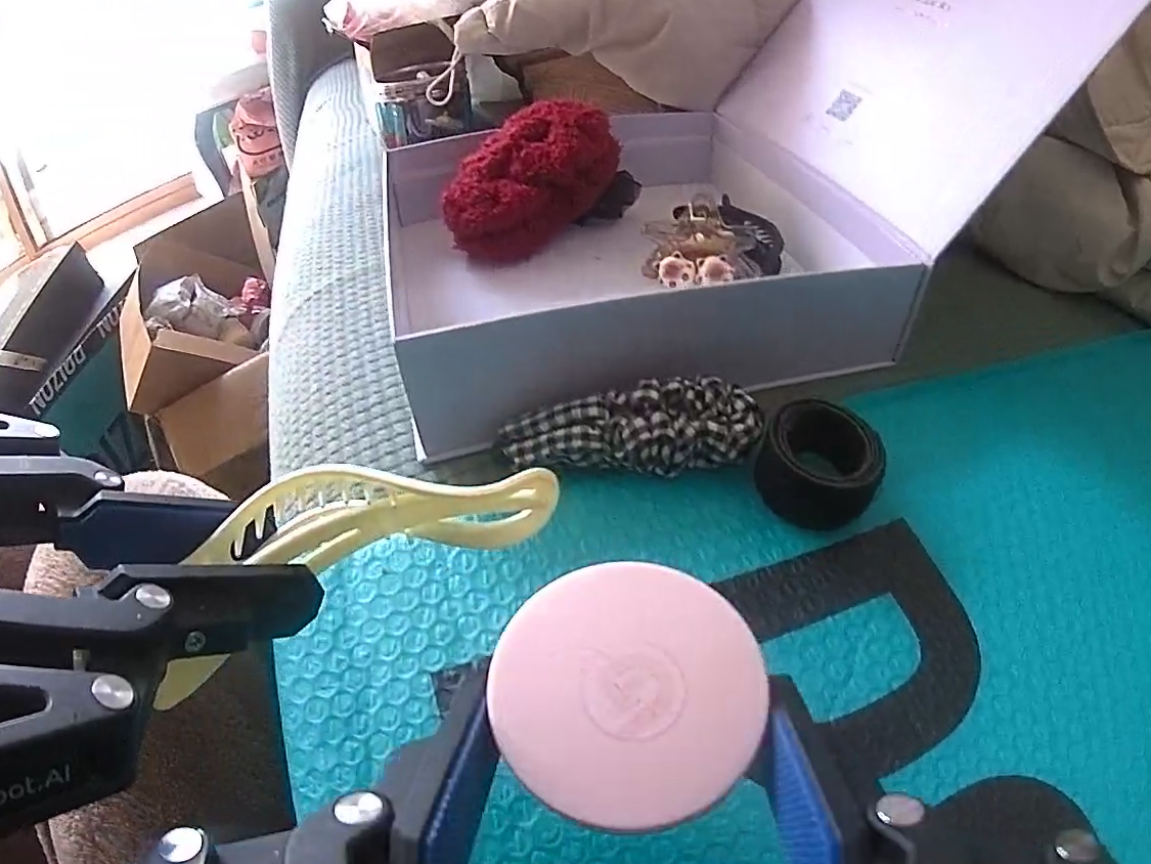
Operator: How wide is the round pink case at (630, 694) from the gripper's point of view (mm)? Answer in a sentence.
Robot: The width of the round pink case at (630, 694) is 51 millimetres.
Operator: the mailer at (1091, 551) or the round pink case at (630, 694) nearer to camera
Answer in a sentence.
Robot: Between the round pink case at (630, 694) and the mailer at (1091, 551), the nearer to the camera turns out to be the round pink case.
Operator: How far from the mailer at (1091, 551) is the round pink case at (630, 694) (mm)? Answer in a sentence.
Robot: As the crow flies, the round pink case at (630, 694) to the mailer at (1091, 551) is 227 millimetres.
